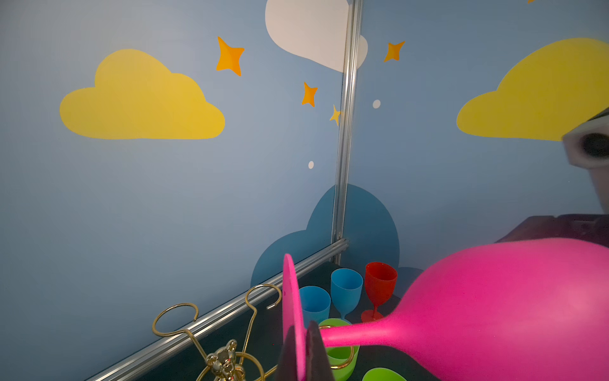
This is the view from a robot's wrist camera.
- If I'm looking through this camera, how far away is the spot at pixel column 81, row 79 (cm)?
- I'd say 31.6 centimetres.
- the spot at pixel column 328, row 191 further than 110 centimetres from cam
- No
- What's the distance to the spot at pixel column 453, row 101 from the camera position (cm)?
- The camera is 56.0 centimetres from the spot at pixel column 453, row 101.
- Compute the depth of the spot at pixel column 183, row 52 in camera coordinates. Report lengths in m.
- Estimated at 0.393 metres.
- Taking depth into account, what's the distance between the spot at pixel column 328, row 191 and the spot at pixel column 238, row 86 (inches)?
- About 18.4 inches.
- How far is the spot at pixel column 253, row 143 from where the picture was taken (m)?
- Estimated at 0.541 metres.
